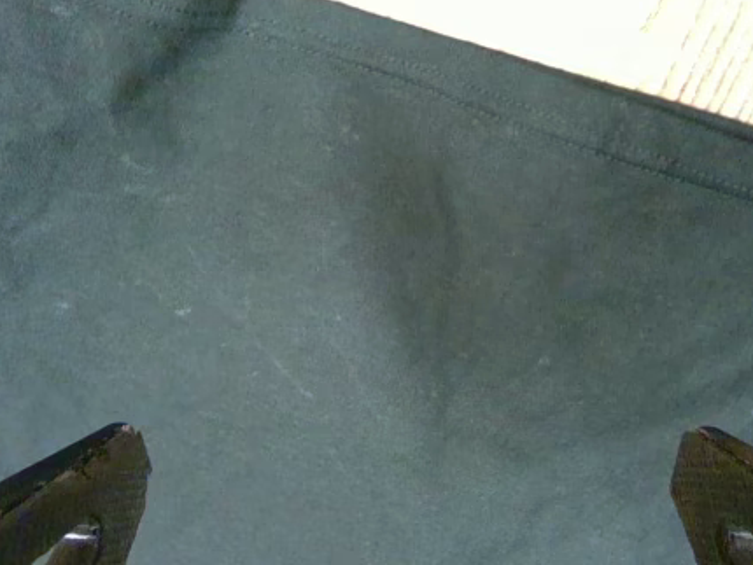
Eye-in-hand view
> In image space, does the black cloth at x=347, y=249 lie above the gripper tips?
Yes.
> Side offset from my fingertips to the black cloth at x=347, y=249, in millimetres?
Left 23 mm.
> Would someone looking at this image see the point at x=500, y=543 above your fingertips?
No.
